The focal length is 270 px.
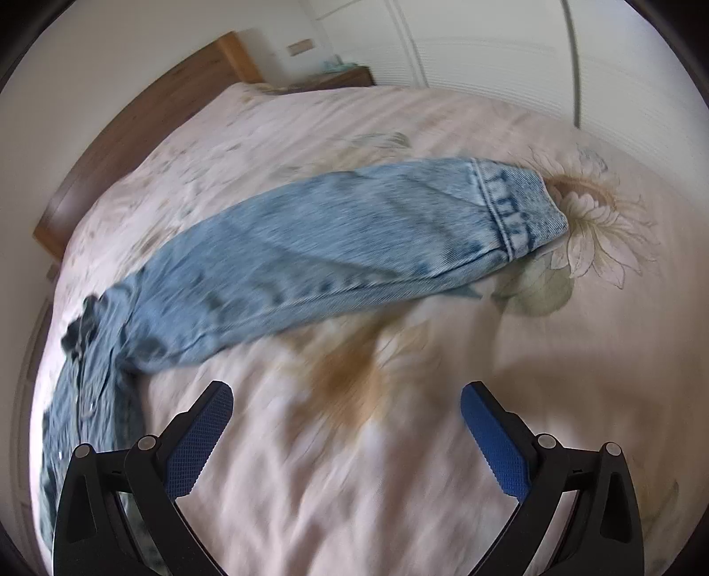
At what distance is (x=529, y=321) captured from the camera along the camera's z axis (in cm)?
11.7

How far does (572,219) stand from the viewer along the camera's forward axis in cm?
12.9

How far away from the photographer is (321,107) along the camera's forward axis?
40.7 cm

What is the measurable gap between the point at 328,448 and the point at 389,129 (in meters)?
0.310

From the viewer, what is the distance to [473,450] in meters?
0.097

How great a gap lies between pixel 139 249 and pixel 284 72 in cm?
159.1

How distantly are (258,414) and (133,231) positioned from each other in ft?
2.254

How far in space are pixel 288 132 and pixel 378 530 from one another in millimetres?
499

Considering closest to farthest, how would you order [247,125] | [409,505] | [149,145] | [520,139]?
1. [409,505]
2. [520,139]
3. [247,125]
4. [149,145]

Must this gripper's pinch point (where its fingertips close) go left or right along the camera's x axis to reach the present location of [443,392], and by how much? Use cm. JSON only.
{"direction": "right", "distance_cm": 4.2}

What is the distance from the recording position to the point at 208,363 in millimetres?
178

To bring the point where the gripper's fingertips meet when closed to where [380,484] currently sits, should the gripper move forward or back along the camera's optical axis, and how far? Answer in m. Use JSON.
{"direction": "back", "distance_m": 0.029}

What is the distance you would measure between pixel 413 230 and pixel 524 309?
77mm

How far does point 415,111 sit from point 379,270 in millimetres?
262

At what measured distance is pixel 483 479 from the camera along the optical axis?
0.088 meters

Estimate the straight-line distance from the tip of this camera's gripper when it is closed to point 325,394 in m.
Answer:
0.018

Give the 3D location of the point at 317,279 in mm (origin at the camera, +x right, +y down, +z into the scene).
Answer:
(-19, -14, 163)

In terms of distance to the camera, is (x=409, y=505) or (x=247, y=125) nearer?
(x=409, y=505)

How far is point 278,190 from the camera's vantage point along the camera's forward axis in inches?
9.35

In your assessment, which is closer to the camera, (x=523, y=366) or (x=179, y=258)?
(x=523, y=366)

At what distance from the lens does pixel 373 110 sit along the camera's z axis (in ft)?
1.034

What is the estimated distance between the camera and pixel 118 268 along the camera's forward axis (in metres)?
0.430

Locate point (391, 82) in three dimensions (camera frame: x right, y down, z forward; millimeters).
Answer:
(229, -1189, 1116)

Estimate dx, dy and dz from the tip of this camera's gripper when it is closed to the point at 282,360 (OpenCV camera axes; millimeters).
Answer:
(-40, -3, 24)

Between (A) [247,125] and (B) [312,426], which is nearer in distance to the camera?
(B) [312,426]

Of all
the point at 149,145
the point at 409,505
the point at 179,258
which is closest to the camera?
the point at 409,505

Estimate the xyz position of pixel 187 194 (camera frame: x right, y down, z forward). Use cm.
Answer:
(-32.0, -21.5, 44.4)
